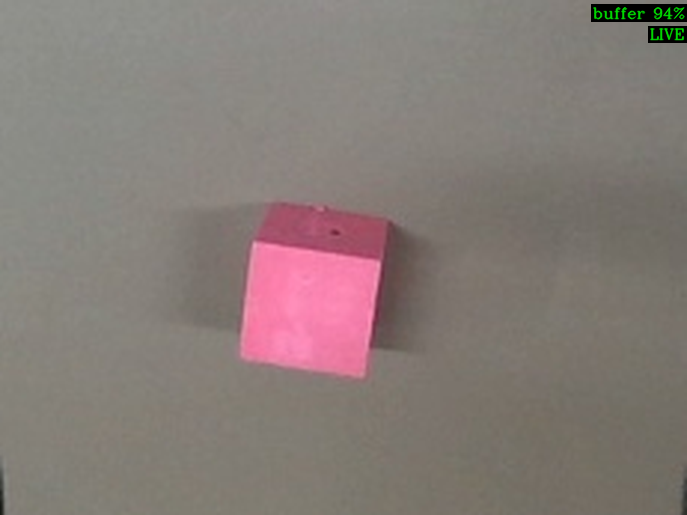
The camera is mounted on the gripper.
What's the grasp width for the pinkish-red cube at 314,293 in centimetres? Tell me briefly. 6.3 cm
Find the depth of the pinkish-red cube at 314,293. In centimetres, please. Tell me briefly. The depth is 52.9 cm.
